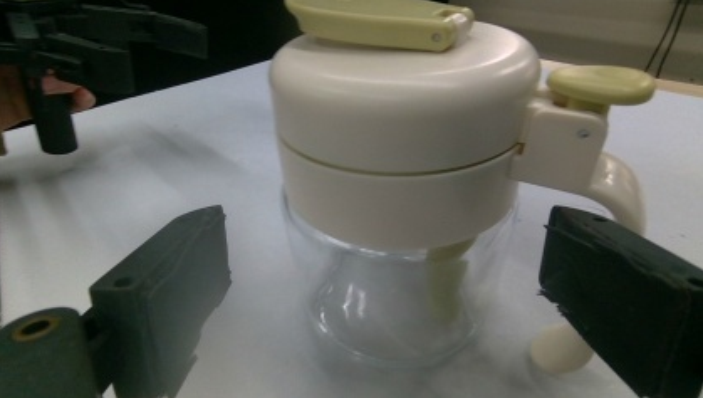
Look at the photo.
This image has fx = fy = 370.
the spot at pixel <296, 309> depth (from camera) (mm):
174
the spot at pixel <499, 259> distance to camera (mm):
190
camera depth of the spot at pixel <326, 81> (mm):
91
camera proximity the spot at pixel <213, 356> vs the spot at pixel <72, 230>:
spot at pixel <213, 356>
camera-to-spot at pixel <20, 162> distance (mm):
313
